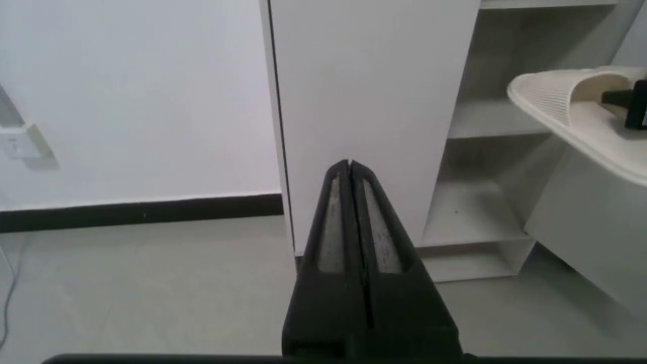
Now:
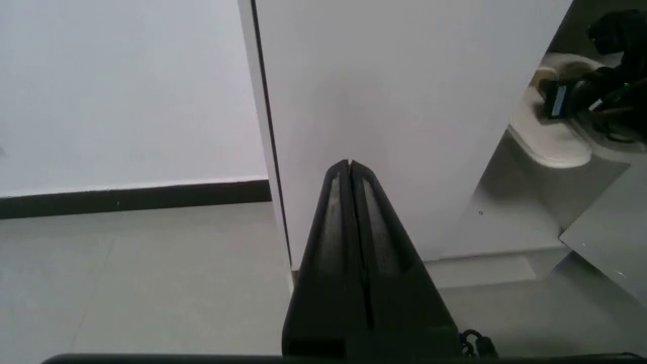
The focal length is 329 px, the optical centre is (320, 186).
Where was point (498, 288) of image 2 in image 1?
[478, 282]
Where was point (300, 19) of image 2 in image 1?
[307, 47]
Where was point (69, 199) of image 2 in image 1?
[105, 212]
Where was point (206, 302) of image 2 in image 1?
[221, 297]
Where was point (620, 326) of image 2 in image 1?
[586, 311]
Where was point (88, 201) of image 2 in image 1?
[121, 213]
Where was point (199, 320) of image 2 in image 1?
[215, 311]
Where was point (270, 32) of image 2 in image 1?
[288, 55]
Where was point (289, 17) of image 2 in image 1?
[300, 46]
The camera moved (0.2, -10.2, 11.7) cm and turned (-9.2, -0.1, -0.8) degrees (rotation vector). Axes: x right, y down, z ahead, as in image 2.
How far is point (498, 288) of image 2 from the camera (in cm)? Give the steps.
Match in image 1: (478, 282)
Lens distortion: small
Without the rotation = (478, 282) rotated by (9.2, 0.1, 0.8) degrees = (472, 229)
Parallax in y = 229 - 288 = -59 px
Pixels from centre = 229 - 186 = 43 px
Depth = (focal length * move down - pixels from centre * move ahead) / parallax = (329 * (-10.2) - 43 * 11.7) / (-59) = (-3355.8 - 503.1) / (-59) = -3858.9 / (-59) = 65.4 cm
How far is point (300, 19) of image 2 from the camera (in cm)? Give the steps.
Match in image 1: (307, 47)
Lens distortion: small
Without the rotation = (307, 47) rotated by (9.2, 0.1, 0.8) degrees = (309, -21)
Parallax in y = -21 - 19 = -40 px
Pixels from centre = -21 - 186 = -207 px
Depth = (focal length * move down - pixels from centre * move ahead) / parallax = (329 * (-10.2) - (-207) * 11.7) / (-40) = (-3355.8 - (-2421.9)) / (-40) = -933.9 / (-40) = 23.3 cm
